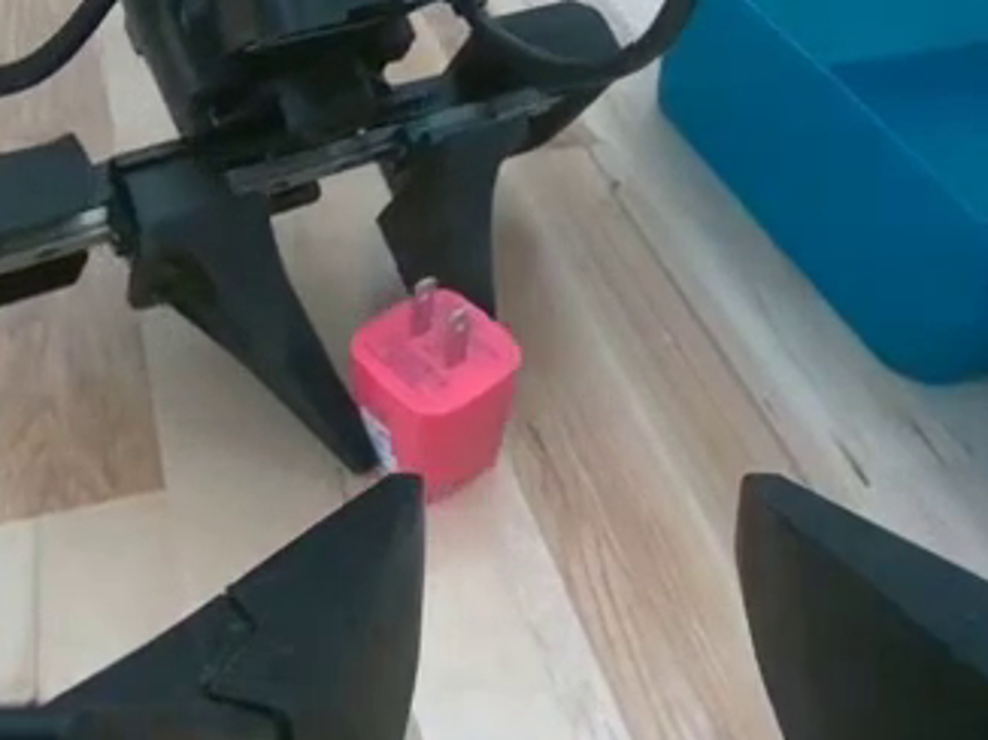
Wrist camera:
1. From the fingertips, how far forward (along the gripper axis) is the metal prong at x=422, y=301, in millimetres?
132
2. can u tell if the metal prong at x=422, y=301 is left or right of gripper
left
